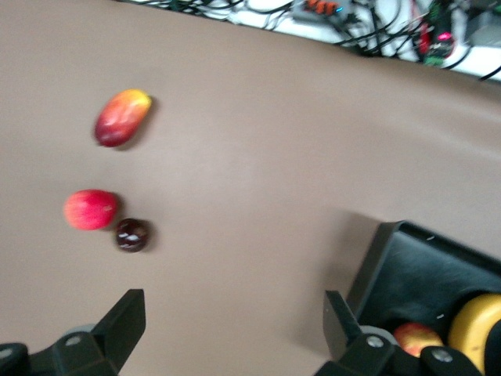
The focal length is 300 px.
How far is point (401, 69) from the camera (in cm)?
51.6
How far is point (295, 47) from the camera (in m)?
0.54
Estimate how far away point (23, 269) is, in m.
0.59
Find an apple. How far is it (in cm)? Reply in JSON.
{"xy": [89, 209], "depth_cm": 50.6}
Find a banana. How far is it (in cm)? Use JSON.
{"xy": [475, 320], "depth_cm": 45.4}
